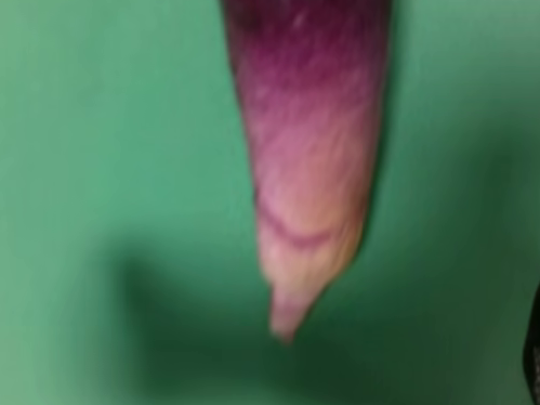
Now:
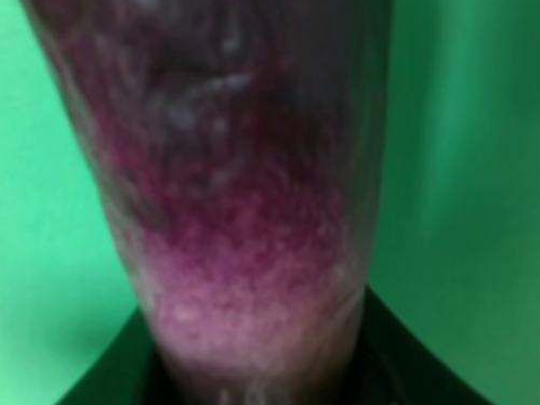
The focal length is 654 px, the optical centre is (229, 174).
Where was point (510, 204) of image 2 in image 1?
[539, 124]
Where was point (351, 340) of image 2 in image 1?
on the gripper
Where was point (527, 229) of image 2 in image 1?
out of view
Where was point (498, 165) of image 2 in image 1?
[529, 91]
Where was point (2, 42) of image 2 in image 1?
out of view
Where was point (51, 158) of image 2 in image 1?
[190, 86]
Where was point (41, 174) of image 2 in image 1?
[181, 100]
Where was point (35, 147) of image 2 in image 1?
[178, 77]
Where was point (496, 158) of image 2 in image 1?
[527, 86]
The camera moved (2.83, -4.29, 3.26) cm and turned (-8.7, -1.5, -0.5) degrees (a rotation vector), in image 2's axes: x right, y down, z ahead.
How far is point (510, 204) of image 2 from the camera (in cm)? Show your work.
Match in image 1: (539, 124)
Lens distortion: small
Without the rotation = (539, 124) rotated by (8.7, 1.5, 0.5) degrees = (569, 24)
Disparity in y = 24 − 204 = -180 px
Pixels from centre = 24 − 174 = -150 px
Depth = (focal length × move down − pixels from centre × move ahead) ÷ disparity = (654 × (-4.29) − (-150) × 3.26) ÷ (-180) = (-2805.66 − (-489)) ÷ (-180) = -2316.66 ÷ (-180) = 12.9 cm
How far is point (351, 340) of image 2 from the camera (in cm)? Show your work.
Match in image 1: it moves with the camera, so can't triangulate
Depth by eye ≈ 8.4 cm
